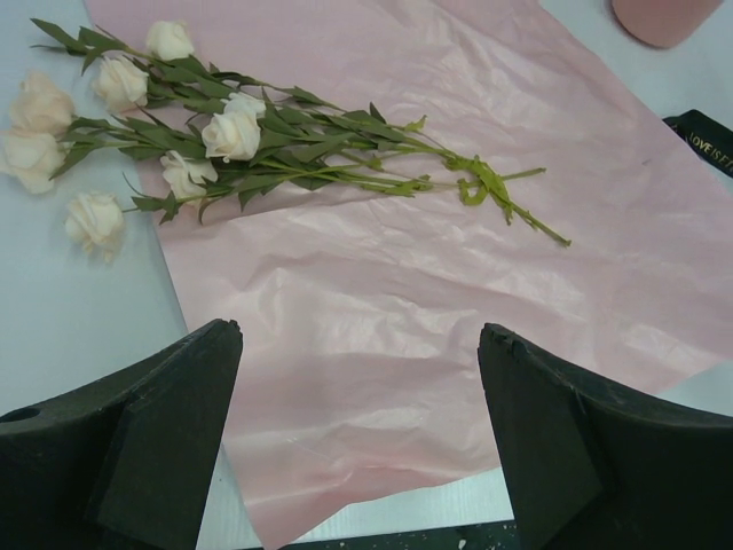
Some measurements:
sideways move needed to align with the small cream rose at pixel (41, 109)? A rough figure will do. Left 24 centimeters.
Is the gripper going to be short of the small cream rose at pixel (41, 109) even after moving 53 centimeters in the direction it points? No.
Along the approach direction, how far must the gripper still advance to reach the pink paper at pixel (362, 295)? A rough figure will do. 14 centimeters.
